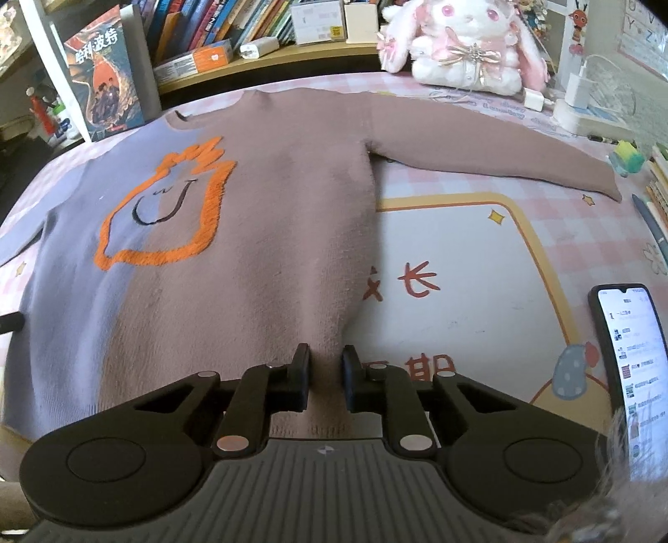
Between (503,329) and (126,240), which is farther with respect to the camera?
(126,240)

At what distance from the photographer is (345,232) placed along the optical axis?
0.202 metres

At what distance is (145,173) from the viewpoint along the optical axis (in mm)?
297

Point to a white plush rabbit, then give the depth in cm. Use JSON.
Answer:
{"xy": [467, 45], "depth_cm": 28.4}

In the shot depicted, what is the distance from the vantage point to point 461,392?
0.078 metres

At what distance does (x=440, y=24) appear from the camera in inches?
11.01

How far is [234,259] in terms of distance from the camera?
208 millimetres

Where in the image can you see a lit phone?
(630,376)

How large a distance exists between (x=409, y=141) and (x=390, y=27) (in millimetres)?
245

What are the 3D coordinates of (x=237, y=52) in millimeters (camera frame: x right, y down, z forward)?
(-154, -403, 432)

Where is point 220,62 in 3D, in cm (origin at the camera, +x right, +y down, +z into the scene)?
(-17.5, -36.4, 41.2)

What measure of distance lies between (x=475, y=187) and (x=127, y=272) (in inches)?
11.49

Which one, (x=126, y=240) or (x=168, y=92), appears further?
(x=168, y=92)

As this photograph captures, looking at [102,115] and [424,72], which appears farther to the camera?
[102,115]

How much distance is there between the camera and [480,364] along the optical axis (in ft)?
0.508

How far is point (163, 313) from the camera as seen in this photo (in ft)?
0.624

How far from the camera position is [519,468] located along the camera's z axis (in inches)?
1.65

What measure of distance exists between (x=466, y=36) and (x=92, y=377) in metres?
0.518

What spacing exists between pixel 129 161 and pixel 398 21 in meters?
0.412
